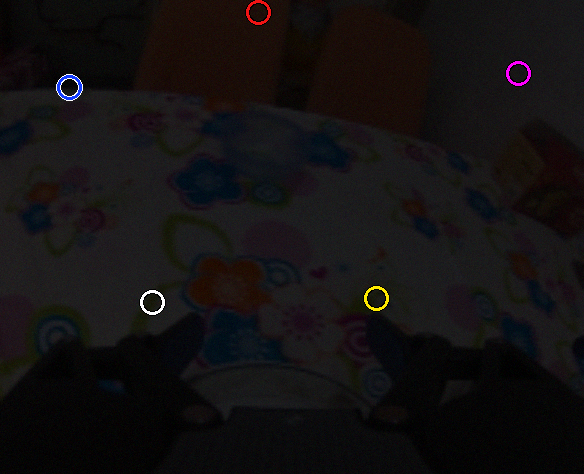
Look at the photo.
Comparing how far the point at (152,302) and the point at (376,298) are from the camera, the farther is the point at (376,298).
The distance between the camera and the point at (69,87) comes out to 113.4 cm.
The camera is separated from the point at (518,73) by 66.9 cm.
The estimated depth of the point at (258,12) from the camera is 67.0 cm.
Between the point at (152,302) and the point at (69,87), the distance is 148.8 cm.
